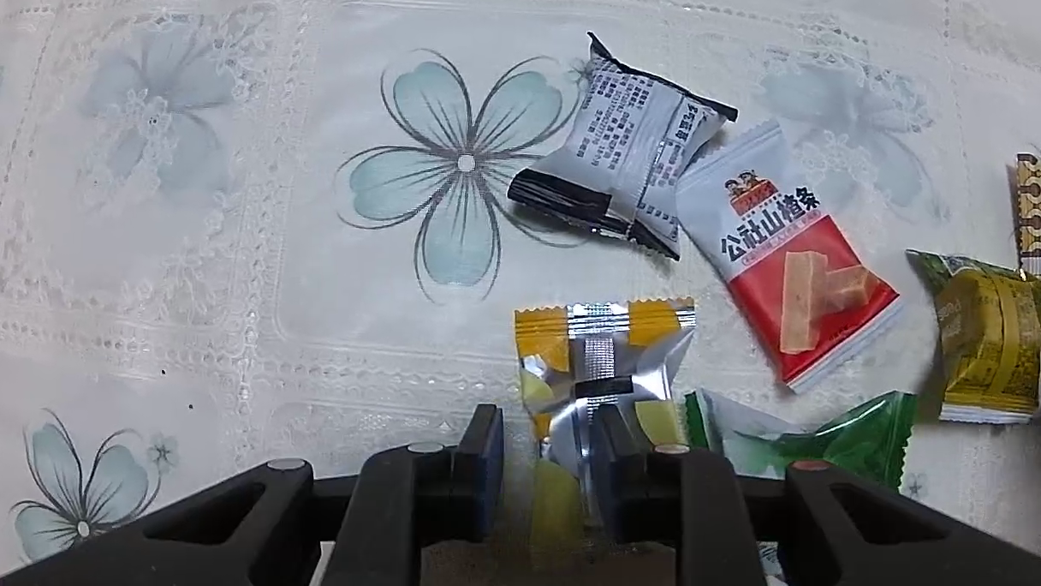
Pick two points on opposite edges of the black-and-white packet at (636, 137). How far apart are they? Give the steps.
Real span ~ 5.1 cm
Edge pixels: (588, 231), (666, 79)
Apparent span = sqrt((666 - 588)**2 + (231 - 79)**2) = 171 px
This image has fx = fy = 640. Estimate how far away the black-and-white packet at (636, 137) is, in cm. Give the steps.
Depth = focal length * real span / apparent span = 640 * 5.1 / 171 = 19.1 cm
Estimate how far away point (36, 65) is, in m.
0.191
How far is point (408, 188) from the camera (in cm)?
19.2
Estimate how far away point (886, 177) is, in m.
0.205
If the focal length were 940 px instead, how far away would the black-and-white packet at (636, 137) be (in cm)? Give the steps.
Depth = focal length * real span / apparent span = 940 * 5.1 / 171 = 28.0 cm
